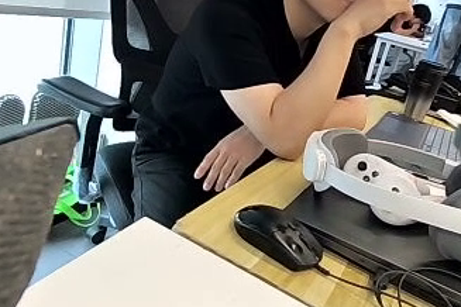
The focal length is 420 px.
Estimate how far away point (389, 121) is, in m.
1.113
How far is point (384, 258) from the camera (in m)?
0.464
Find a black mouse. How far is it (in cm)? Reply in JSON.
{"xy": [275, 233], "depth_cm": 46.1}
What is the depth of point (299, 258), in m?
0.444
